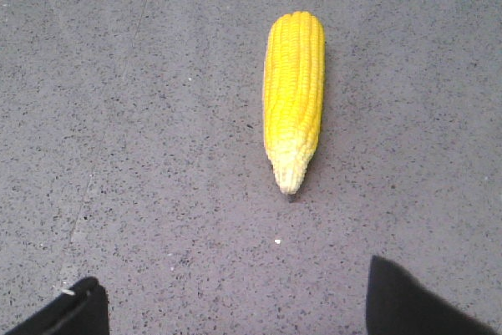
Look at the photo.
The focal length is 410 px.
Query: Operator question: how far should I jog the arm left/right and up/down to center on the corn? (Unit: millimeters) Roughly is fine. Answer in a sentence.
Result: The in-plane displacement between the gripper axis and the corn amounts to 43 mm right and 37 mm up.
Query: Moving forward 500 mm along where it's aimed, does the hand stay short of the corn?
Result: No.
